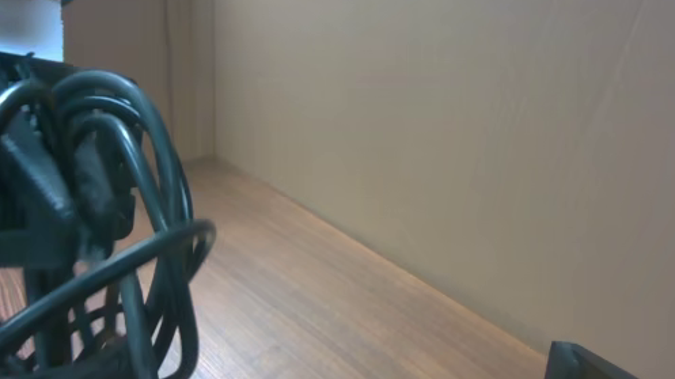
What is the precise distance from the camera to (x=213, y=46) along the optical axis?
3.427 ft

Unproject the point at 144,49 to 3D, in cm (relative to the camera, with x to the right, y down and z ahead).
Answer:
(-41.1, -29.8, 95.6)

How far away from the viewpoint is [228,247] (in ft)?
2.61

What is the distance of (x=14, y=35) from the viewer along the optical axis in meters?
0.15

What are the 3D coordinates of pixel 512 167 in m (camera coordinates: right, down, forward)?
(0.245, -0.030, 0.608)

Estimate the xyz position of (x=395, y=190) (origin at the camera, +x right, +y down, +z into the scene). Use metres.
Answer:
(0.102, 0.003, 0.767)

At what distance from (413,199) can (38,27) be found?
25.13 inches

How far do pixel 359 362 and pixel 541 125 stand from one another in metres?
0.40

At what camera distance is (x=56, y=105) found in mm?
132

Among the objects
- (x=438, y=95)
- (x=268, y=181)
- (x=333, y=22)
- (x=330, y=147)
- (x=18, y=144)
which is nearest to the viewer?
(x=18, y=144)

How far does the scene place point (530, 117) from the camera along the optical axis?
57.5 centimetres

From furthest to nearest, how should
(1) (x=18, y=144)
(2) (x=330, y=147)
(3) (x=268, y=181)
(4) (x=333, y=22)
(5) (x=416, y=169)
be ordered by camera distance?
(3) (x=268, y=181)
(2) (x=330, y=147)
(4) (x=333, y=22)
(5) (x=416, y=169)
(1) (x=18, y=144)

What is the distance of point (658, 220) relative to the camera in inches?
19.58

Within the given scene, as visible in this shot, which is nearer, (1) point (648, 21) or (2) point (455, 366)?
(1) point (648, 21)

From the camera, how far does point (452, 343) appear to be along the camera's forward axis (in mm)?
631

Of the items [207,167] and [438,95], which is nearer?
[438,95]

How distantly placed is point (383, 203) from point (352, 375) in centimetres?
32.3

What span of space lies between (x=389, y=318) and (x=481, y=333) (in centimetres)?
14.1

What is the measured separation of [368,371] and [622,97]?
0.46 m

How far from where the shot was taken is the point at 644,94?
1.573 feet

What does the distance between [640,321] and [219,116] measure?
0.95 m

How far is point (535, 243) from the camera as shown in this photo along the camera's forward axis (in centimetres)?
61.1
